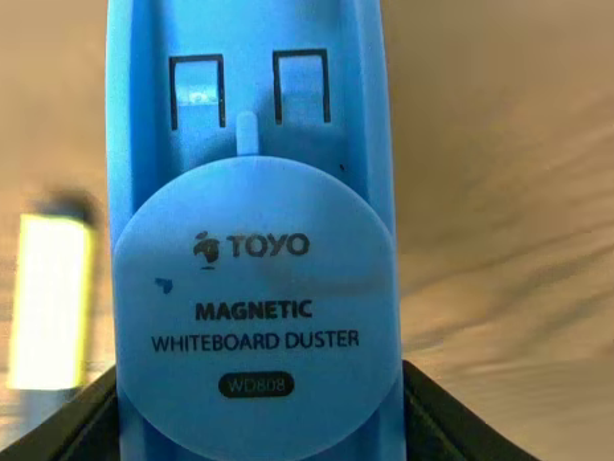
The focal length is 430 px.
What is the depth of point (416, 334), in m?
0.208
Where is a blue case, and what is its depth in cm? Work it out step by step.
Pixel: (249, 134)
Edge pixels: (112, 244), (393, 232)
Span in pixels = sqrt((393 - 112)^2 + (244 - 232)^2) = 281 px
True span: about 4.7 cm
Distance = focal length * true span / span in pixels = 430 * 4.7 / 281 = 7.2 cm
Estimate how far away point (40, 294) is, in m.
0.193
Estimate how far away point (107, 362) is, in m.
0.206
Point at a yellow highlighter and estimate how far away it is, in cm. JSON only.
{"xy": [49, 338], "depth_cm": 19.2}
